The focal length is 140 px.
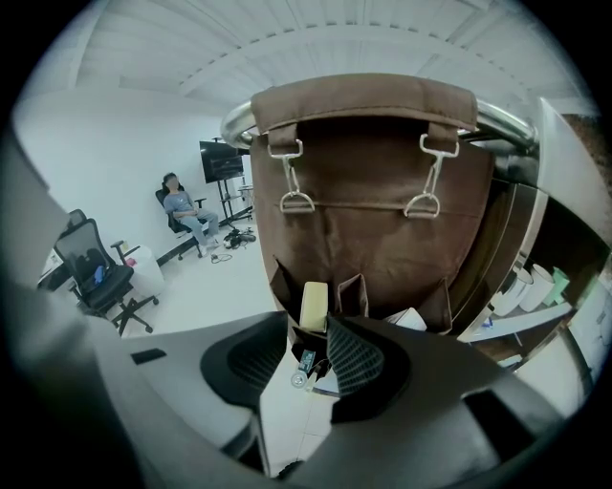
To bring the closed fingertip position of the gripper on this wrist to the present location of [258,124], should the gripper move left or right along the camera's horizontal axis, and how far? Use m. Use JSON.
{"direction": "left", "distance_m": 0.030}

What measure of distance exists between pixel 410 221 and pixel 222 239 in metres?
3.079

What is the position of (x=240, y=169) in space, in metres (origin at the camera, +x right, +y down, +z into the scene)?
(-1.698, -1.845, 3.249)

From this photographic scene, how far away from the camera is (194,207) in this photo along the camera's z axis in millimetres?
2060

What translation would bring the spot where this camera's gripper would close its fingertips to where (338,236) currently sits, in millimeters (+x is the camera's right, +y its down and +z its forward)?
(40, -59, 42)

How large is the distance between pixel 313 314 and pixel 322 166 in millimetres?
121

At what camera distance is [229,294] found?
55.96 inches

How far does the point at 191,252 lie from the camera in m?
2.169

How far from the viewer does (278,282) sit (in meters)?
0.197

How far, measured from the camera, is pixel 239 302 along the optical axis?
1.342 meters

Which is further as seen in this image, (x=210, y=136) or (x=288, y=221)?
(x=210, y=136)

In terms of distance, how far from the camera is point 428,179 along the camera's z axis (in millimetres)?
83

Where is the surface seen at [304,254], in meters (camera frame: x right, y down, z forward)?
(-0.003, 0.016, 0.176)

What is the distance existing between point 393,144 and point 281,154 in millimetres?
85

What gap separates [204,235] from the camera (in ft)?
6.973

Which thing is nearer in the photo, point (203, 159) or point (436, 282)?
point (436, 282)

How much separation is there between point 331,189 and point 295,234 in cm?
6.7

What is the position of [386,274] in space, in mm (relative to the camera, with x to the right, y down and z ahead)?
(95, 39, 156)

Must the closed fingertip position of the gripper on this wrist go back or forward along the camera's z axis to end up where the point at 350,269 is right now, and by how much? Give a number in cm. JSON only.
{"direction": "forward", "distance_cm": 5.9}

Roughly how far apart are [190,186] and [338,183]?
331.1 centimetres

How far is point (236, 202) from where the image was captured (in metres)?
3.579

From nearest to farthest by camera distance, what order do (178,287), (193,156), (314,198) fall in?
(314,198) < (178,287) < (193,156)

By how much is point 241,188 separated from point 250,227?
51.95 inches

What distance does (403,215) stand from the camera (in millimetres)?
114

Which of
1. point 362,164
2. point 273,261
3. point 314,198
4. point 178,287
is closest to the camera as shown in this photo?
point 362,164

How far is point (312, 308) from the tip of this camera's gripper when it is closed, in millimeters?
11

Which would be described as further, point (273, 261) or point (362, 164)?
point (273, 261)
